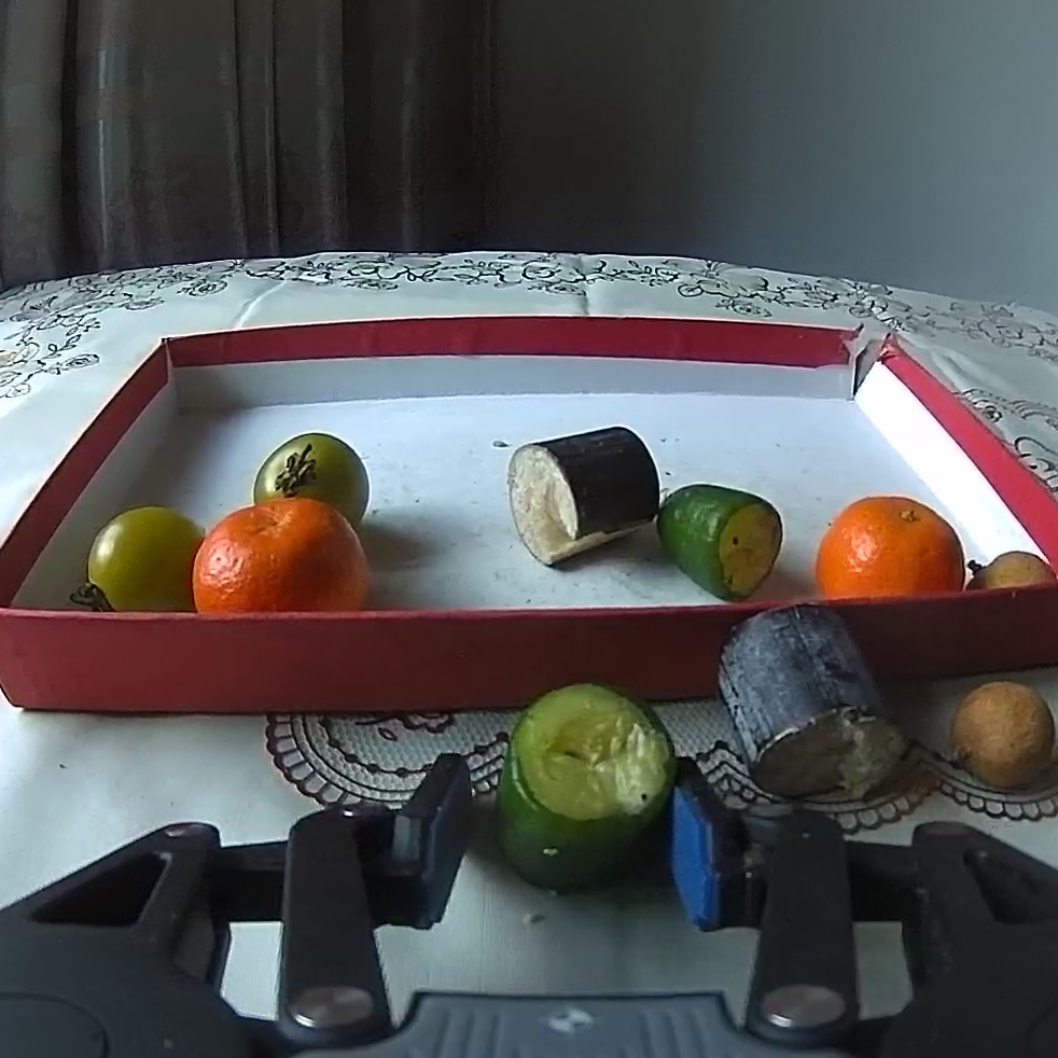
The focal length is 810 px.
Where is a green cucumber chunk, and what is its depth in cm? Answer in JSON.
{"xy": [720, 534], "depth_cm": 21.1}
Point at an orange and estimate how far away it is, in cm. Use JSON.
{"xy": [289, 554], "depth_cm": 17.9}
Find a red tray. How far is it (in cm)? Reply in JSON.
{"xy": [834, 413], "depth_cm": 33.8}
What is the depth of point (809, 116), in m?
0.95
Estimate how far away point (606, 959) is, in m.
0.14
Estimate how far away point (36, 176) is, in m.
0.52
